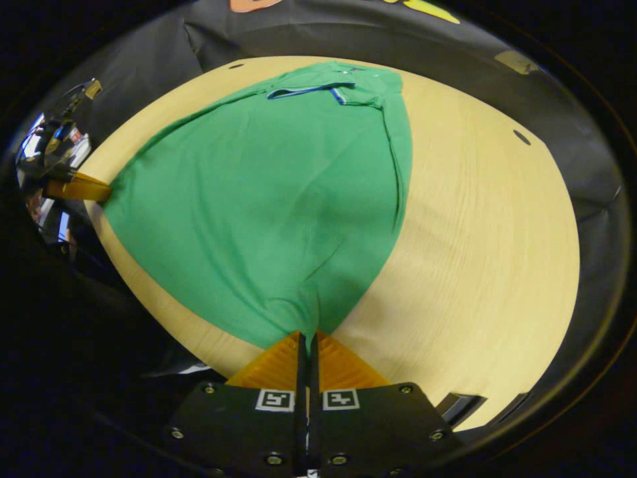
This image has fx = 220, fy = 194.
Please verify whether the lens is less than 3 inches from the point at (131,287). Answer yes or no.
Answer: No
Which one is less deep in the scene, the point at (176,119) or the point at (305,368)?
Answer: The point at (305,368)
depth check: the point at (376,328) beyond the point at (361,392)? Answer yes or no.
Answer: Yes
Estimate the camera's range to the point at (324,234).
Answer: 6.9 inches
